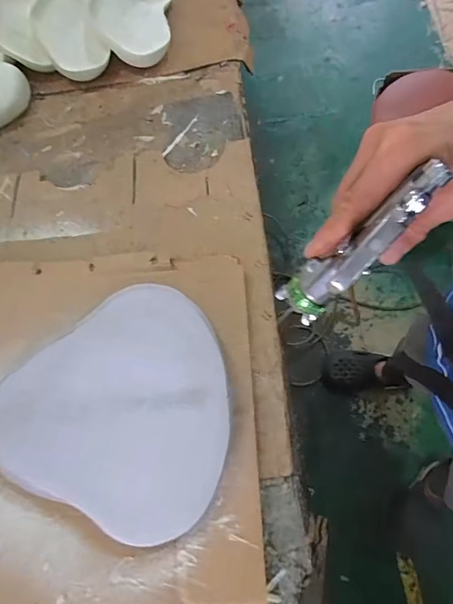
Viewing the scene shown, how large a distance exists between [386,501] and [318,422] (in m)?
0.29

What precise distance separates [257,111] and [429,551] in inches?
65.03

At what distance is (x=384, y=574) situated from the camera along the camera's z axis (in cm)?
124.1

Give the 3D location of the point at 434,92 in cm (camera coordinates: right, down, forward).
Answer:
(66.5, -67.1, 123.2)

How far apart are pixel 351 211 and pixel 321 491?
4.157 feet

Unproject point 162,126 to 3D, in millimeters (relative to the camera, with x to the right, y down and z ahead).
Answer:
(-140, -386, 871)

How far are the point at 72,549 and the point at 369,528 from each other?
966mm

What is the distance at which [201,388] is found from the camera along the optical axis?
647 mm

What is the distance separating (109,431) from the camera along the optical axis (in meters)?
0.63

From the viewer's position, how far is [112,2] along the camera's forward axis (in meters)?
0.84

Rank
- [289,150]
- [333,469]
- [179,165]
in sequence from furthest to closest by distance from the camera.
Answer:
[289,150] → [333,469] → [179,165]

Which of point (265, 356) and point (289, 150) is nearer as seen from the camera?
point (265, 356)

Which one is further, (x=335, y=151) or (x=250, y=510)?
(x=335, y=151)

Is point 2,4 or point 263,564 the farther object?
point 2,4

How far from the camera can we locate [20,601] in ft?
2.05

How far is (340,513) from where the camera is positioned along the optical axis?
131.4 centimetres

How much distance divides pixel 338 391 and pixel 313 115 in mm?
1122

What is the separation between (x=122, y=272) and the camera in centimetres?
72.8

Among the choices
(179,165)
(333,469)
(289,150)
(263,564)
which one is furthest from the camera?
(289,150)

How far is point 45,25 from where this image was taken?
34.60 inches

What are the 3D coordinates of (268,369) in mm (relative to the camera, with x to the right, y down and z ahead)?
(69, 105, 689)

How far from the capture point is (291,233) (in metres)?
1.52

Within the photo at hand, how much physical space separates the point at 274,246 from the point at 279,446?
959 mm
